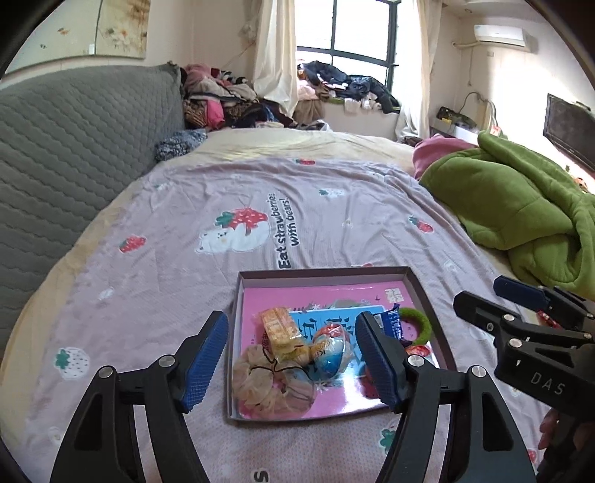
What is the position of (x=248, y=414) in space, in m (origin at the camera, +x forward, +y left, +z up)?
(0.206, 0.050, -0.177)

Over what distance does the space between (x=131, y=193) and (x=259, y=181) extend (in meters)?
0.454

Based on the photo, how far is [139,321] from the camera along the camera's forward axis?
11.41 inches

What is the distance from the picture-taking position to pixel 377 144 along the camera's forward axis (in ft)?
3.921

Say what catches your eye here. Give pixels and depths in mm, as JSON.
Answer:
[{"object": "scrunchie", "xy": [273, 383], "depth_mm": 221}]

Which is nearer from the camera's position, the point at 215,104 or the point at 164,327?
the point at 164,327

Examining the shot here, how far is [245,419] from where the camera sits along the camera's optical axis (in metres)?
0.193

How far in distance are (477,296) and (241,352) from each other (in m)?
0.271

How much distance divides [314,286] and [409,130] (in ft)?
9.042

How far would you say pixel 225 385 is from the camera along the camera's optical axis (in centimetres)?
24.3

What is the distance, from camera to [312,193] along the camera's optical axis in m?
0.606

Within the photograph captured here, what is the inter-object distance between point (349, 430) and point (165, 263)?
40.6cm

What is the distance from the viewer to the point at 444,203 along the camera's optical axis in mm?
636

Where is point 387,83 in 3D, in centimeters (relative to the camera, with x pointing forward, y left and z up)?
(242.9, -135.0, 247.1)

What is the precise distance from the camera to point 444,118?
2.069 m

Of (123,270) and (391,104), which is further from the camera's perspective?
(391,104)

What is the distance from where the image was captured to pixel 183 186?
0.614m

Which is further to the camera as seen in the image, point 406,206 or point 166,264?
point 406,206
